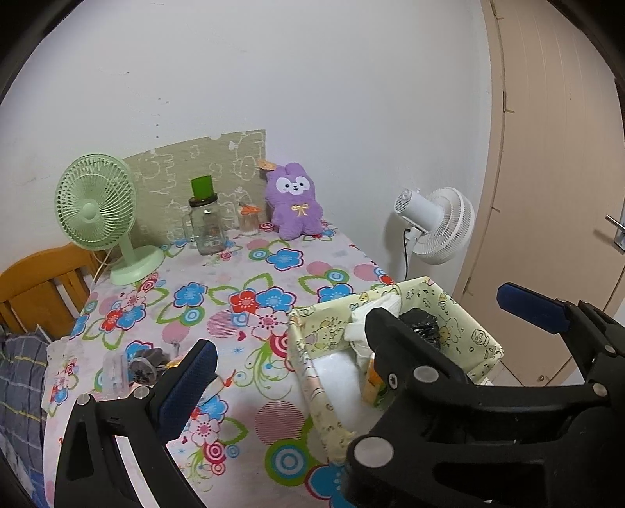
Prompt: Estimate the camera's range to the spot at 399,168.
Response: about 79.4 centimetres

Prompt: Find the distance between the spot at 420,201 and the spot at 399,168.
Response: about 18.9 centimetres

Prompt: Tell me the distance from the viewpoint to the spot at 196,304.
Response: about 40.8 centimetres

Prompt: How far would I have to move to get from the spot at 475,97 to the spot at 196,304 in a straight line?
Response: about 132.6 centimetres

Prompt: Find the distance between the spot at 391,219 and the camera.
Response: about 90.8 centimetres

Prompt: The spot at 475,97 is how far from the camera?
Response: about 69.6 centimetres

